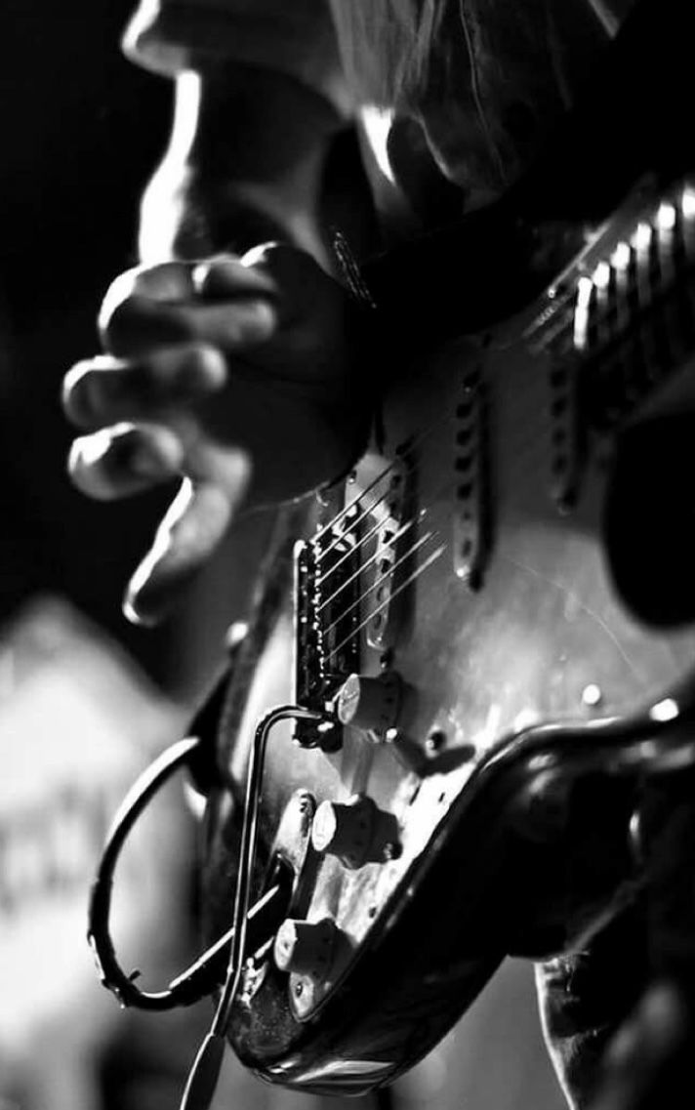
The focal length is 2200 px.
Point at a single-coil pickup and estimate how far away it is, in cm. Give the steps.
Pixel: (470, 482)
Edges: (470, 586), (477, 366)
Size in the image = √((477 − 470)² + (586 − 366)²) = 220 px
Physical size ≈ 7.5 cm
Distance = focal length × physical size ÷ size in the image = 2200 × 7.5 ÷ 220 = 75.0 cm
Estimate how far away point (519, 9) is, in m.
0.793
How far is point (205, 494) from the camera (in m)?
0.830
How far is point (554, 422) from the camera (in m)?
0.702
